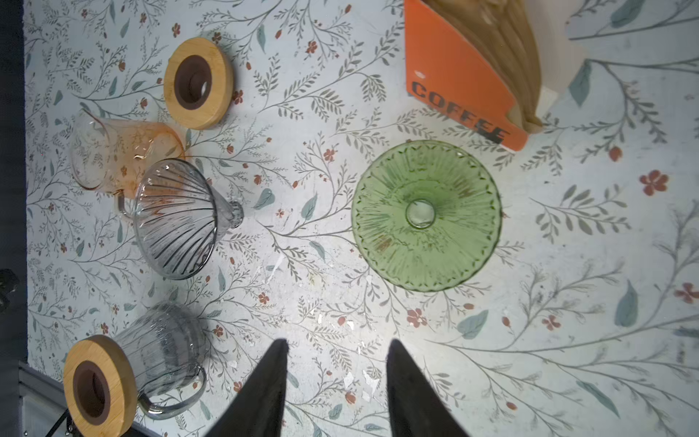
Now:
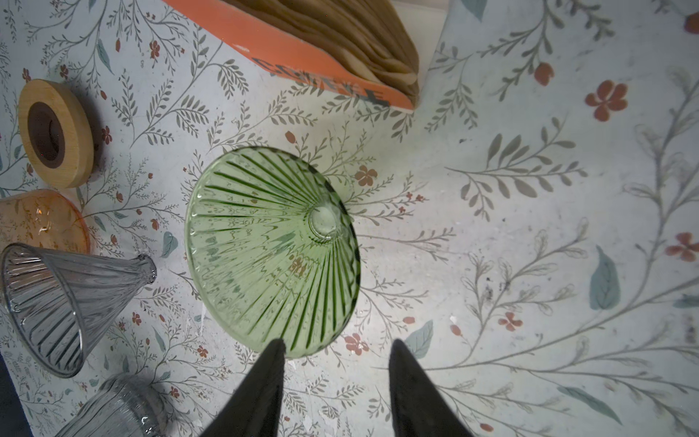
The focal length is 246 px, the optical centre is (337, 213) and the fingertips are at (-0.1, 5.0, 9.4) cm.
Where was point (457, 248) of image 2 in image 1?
[523, 258]
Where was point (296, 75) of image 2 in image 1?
[438, 102]
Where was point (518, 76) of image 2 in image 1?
[597, 150]
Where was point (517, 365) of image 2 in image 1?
[548, 358]
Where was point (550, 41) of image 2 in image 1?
[624, 134]
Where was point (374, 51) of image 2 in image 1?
[527, 106]
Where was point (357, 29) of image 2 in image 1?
[525, 89]
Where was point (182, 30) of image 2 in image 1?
[342, 41]
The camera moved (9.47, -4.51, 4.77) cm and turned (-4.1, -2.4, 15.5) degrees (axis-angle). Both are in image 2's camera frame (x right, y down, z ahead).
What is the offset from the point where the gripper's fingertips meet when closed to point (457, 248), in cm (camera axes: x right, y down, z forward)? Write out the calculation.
In image 1: (523, 258)
Lens distortion: small
Corrected for the turn = (523, 258) rotated by (4.1, 2.4, -15.5) degrees = (542, 187)
Shift in x = 542 − 457 = 85 px
Pixels from centre = 542 − 337 = 205 px
Depth = (focal length × move right − pixels from centre × move ahead) ÷ shift = (246 × 9.47 − 205 × 4.77) ÷ 85 = (2329.62 − 977.85) ÷ 85 = 1351.77 ÷ 85 = 15.9 cm
Right of the camera ≈ 7.8 cm
Down from the camera ≈ 2.1 cm
Offset = (right, down, depth) − fingertips = (7.8, 2.1, 15.9) − (-0.1, 5.0, 9.4) = (7.9, -2.9, 6.5) cm
Between the fingers? no
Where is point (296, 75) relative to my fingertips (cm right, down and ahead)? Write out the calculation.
In image 1: (438, 102)
Lens distortion: small
Corrected for the turn = (438, 102) rotated by (4.1, 2.4, -15.5) degrees = (417, 52)
Shift in x = 417 − 296 = 121 px
Pixels from centre = 417 − 337 = 80 px
Depth = (focal length × move right − pixels from centre × move ahead) ÷ shift = (246 × 9.47 − 80 × 4.77) ÷ 121 = (2329.62 − 381.6) ÷ 121 = 1948.02 ÷ 121 = 16.1 cm
Right of the camera ≈ -2.7 cm
Down from the camera ≈ -8.4 cm
Offset = (right, down, depth) − fingertips = (-2.7, -8.4, 16.1) − (-0.1, 5.0, 9.4) = (-2.6, -13.4, 6.7) cm
Between the fingers? no
